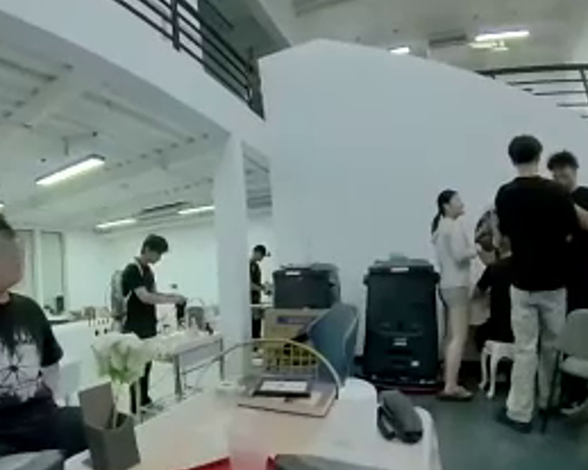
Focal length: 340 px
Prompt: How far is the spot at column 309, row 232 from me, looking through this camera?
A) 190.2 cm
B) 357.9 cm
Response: B

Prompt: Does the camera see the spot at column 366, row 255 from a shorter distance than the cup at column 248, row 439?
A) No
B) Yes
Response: A

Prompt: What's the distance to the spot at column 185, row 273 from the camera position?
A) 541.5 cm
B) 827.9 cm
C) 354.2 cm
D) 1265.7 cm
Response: A

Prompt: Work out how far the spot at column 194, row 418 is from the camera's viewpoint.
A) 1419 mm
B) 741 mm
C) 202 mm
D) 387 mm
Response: B

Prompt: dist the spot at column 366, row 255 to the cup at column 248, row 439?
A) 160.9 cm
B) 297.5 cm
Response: B

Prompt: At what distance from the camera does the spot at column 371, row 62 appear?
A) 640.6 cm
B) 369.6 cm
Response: B

